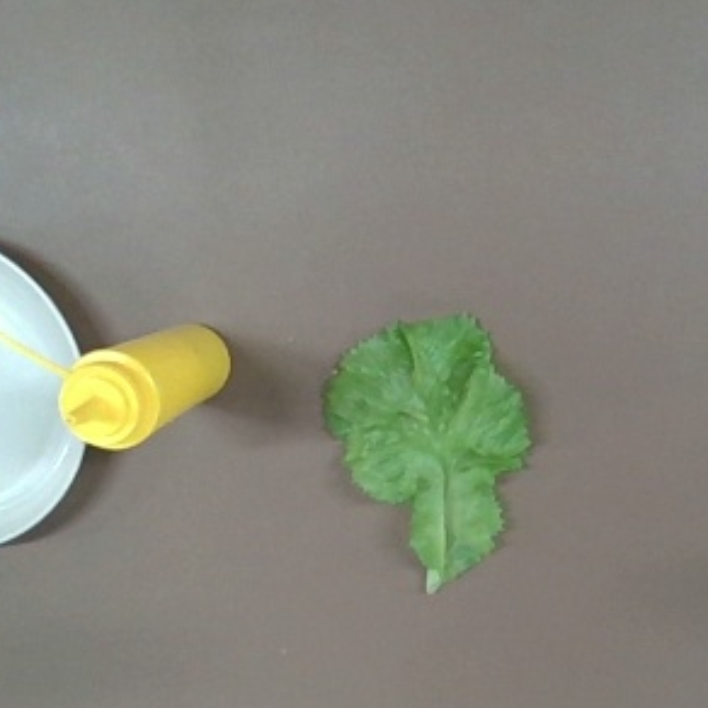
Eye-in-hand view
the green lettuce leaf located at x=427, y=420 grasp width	10.9 cm
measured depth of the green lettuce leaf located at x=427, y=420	56.4 cm
